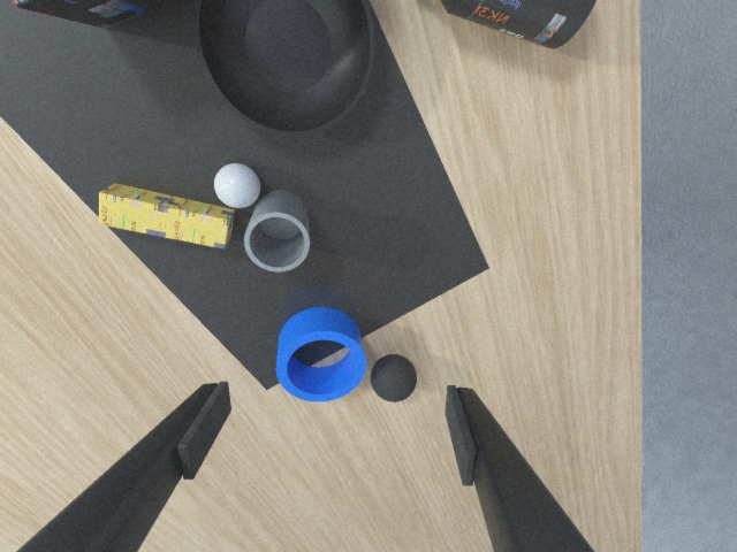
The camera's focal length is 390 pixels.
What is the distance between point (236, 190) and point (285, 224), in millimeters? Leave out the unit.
65
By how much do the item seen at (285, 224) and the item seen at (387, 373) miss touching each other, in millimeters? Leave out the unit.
178
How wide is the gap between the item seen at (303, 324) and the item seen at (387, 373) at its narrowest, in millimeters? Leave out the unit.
17
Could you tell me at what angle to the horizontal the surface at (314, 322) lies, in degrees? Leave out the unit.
90
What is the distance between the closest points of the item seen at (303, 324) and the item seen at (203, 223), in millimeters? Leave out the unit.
114
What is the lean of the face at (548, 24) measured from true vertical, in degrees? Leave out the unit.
43
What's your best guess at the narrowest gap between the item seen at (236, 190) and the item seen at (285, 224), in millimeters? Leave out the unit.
4
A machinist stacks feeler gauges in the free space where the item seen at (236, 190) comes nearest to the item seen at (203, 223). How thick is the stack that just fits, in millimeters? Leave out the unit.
10
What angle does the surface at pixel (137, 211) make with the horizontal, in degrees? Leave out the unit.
0
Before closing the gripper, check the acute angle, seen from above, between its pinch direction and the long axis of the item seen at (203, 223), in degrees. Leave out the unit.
16
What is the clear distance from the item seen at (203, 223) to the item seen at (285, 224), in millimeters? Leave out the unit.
19
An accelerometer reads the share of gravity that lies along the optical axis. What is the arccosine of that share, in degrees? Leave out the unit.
28
